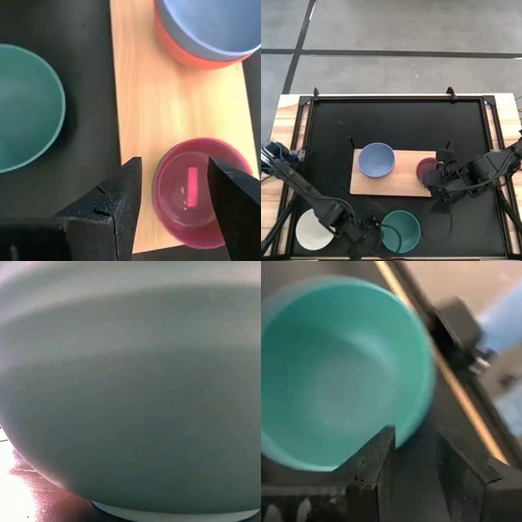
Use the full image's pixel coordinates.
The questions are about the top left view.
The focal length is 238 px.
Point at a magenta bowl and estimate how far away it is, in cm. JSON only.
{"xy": [197, 190], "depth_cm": 30.0}
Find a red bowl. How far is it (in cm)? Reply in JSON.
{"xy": [181, 57], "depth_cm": 29.2}
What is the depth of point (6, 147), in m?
0.314
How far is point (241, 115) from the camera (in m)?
0.353
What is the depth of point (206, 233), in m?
0.271
